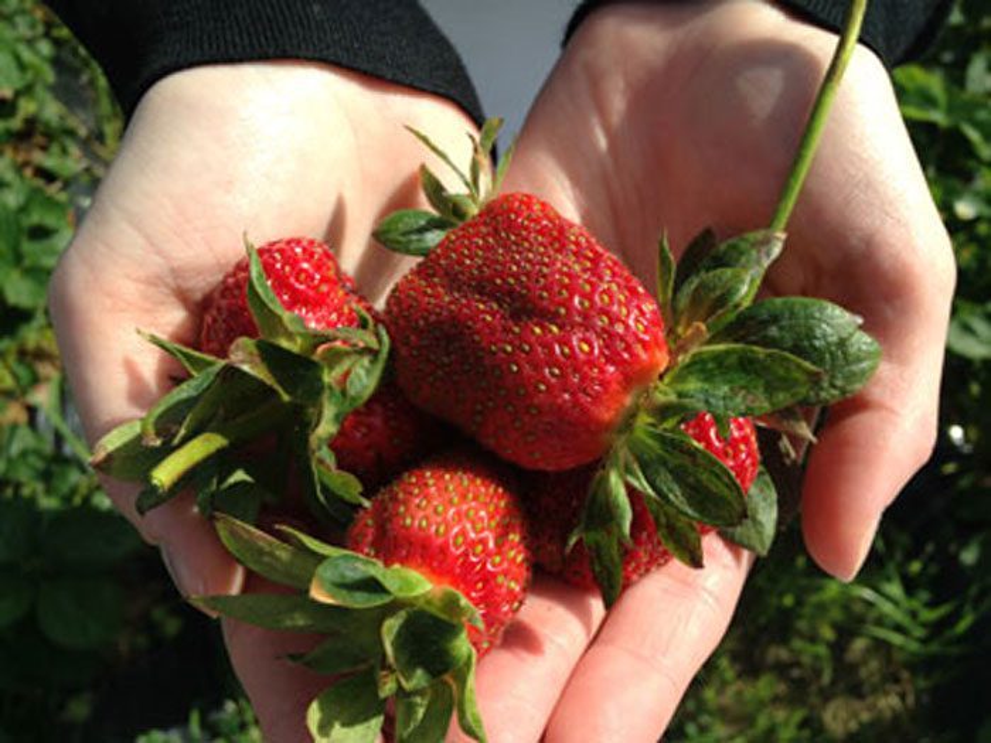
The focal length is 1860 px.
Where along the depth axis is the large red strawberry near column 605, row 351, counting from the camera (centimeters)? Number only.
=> 28.2
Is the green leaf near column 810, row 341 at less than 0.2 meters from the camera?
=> no
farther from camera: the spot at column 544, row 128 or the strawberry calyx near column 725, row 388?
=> spot at column 544, row 128
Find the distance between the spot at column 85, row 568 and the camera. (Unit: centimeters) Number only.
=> 41.1
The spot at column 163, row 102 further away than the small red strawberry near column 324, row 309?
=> yes
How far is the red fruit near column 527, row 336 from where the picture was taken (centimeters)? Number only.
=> 28.7
